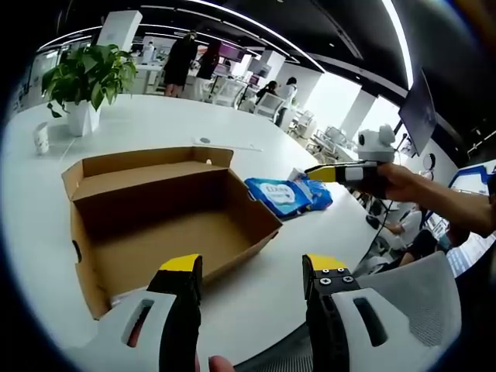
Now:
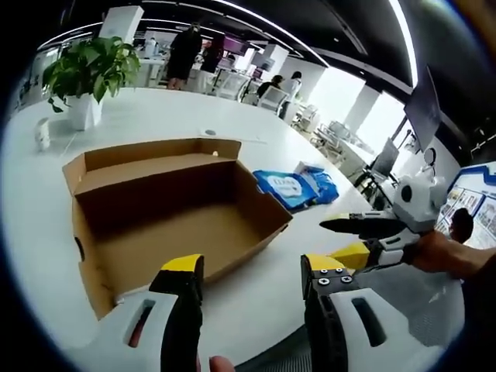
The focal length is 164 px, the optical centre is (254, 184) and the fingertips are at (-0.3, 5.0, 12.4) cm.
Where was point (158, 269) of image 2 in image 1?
[156, 270]
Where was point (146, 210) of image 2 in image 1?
[142, 216]
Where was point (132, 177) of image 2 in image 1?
[129, 184]
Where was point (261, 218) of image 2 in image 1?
[251, 225]
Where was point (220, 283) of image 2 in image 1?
[213, 286]
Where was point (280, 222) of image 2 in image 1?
[271, 228]
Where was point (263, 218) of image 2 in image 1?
[253, 225]
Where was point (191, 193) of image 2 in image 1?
[184, 200]
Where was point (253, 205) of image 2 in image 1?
[244, 213]
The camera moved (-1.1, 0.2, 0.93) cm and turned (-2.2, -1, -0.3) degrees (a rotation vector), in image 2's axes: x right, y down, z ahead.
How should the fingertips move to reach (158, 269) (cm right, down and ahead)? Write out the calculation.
Match in image 1: (156, 270)
Lens distortion: too large to triangulate
Depth ≈ 18.1 cm
Right of the camera ≈ -13.8 cm
Down from the camera ≈ 12.2 cm
From the fingertips = (right, down, depth) − fingertips = (-13.8, 12.2, 18.1) − (-0.3, 5.0, 12.4) = (-13.5, 7.2, 5.7) cm
Would closing now pinch that exact spot? no
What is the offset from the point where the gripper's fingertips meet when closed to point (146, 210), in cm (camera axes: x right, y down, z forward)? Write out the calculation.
Match in image 1: (142, 216)
Lens distortion: too large to triangulate
Depth ≈ 22.4 cm
Right of the camera ≈ -17.6 cm
Down from the camera ≈ 4.2 cm
From the fingertips = (right, down, depth) − fingertips = (-17.6, 4.2, 22.4) − (-0.3, 5.0, 12.4) = (-17.3, -0.8, 10.0) cm
Would closing now pinch that exact spot? no
